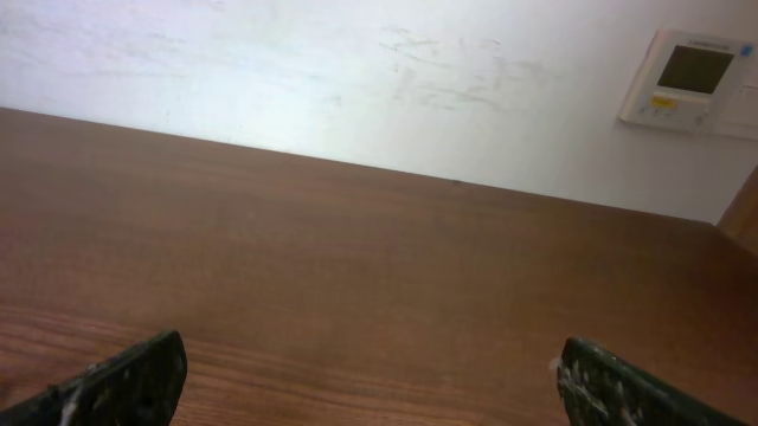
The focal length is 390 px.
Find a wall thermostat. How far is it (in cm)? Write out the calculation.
Position in the image: (695, 65)
Edges: (678, 129), (694, 34)
Apparent size = √((694 - 678)² + (129 - 34)²) = 96 px
Real size ≈ 12.8 cm
Depth = focal length · real size / apparent size = 390 · 12.8 / 96 = 52.0 cm
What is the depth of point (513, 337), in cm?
34.3
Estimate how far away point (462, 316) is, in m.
0.358
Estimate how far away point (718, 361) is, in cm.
35.7
